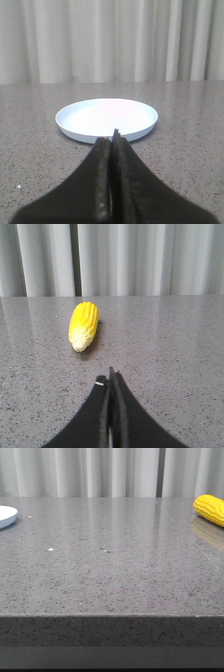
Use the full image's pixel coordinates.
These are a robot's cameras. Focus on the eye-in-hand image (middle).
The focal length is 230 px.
the corn at [84, 325] depth from viewpoint: 38 centimeters
the corn at [84, 325] lateral position vs fingertips: left by 4 centimeters
